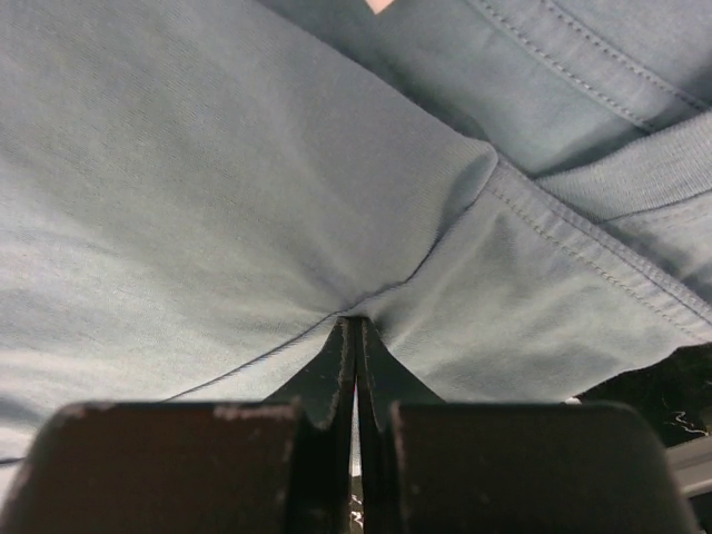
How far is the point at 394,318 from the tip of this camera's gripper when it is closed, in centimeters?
1.4

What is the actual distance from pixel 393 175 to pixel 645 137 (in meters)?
0.066

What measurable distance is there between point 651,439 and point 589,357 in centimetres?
14.4

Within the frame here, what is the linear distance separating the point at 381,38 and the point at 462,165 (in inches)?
1.47

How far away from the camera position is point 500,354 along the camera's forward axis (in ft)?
0.529

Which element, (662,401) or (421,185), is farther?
(662,401)

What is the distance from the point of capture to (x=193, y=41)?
0.325 feet

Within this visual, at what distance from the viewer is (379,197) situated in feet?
0.399

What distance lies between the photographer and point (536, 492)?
30 millimetres

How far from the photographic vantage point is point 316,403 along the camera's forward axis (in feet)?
0.259

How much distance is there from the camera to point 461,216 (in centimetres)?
12.6

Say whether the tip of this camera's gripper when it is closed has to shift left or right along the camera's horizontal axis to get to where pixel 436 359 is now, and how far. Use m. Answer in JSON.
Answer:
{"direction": "right", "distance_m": 0.030}

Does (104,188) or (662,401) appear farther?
(662,401)

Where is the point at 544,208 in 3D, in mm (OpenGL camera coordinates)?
(52, 18, -122)

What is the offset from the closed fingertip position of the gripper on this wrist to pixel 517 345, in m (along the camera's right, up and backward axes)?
(0.059, -0.007, -0.009)

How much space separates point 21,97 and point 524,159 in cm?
12.8

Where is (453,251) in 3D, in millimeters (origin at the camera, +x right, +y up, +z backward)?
(28, 6, -132)

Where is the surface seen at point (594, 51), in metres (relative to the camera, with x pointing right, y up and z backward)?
(0.054, 0.051, -0.100)

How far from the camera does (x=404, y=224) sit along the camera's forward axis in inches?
4.95

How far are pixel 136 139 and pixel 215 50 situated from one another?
33mm

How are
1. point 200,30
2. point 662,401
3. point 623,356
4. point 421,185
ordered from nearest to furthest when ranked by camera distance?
point 200,30, point 421,185, point 623,356, point 662,401

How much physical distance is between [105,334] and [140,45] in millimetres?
101

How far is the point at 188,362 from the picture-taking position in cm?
16.3

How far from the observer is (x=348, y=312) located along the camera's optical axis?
0.480 feet

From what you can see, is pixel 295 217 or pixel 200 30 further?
pixel 295 217

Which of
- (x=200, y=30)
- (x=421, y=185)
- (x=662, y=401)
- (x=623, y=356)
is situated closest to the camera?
(x=200, y=30)

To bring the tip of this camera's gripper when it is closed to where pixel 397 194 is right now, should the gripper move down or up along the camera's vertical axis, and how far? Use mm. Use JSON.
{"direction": "up", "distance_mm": 41}
